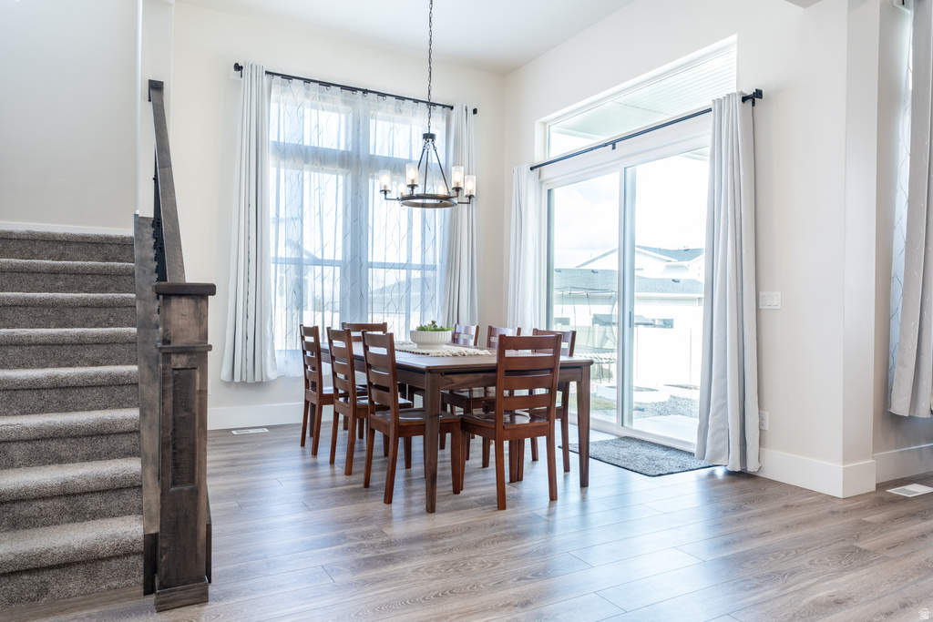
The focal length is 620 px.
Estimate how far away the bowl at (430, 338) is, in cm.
475.8
